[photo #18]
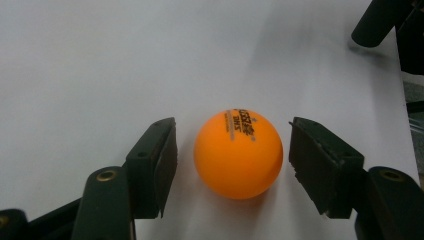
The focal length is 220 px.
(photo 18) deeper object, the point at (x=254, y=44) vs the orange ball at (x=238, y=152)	The point at (x=254, y=44)
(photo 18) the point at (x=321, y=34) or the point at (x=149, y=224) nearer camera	The point at (x=149, y=224)
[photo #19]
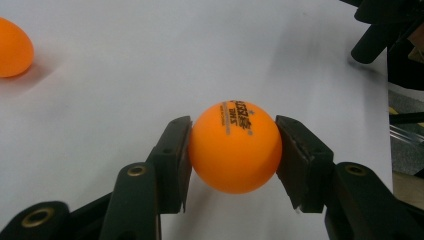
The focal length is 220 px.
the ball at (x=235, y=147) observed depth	67 mm
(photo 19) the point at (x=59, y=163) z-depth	130 mm
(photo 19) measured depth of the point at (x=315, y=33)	268 mm
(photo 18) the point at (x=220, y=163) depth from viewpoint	85 mm
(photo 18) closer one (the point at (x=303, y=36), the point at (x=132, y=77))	The point at (x=132, y=77)
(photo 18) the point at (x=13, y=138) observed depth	115 mm
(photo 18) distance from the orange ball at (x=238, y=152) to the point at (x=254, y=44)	134 mm
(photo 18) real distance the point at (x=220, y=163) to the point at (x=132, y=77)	99 mm
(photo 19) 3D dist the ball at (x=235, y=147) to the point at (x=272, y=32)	225 mm
